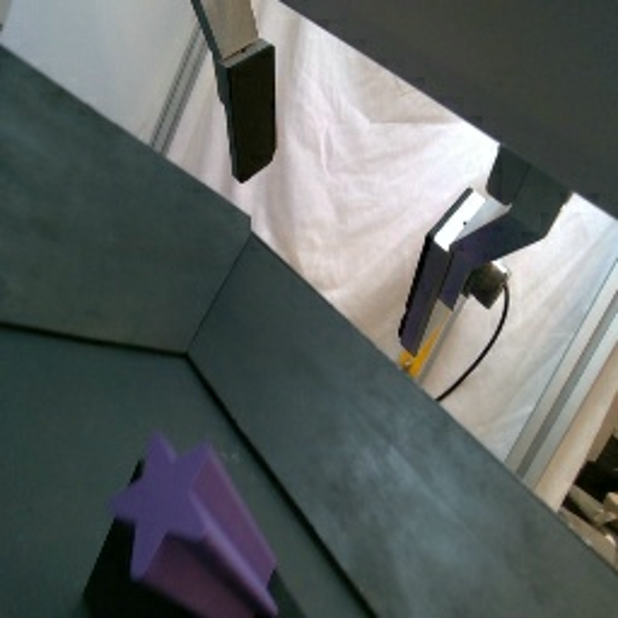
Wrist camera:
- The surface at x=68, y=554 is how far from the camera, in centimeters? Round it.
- 23 cm
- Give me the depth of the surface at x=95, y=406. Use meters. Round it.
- 0.35 m
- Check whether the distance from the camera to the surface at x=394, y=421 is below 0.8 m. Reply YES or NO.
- YES
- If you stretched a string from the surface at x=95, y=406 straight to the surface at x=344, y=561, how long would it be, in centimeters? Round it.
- 26 cm
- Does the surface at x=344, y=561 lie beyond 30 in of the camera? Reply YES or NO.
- NO
